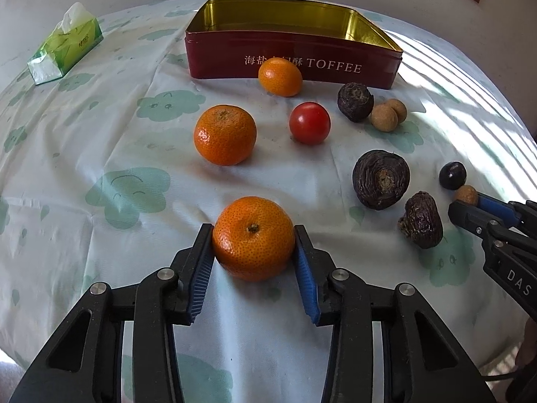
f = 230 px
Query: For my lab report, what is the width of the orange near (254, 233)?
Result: About 0.038 metres.
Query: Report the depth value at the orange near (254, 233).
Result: About 0.098 metres.
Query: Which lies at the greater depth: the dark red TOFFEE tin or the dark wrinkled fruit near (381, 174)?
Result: The dark red TOFFEE tin.
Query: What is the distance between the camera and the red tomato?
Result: About 0.151 metres.
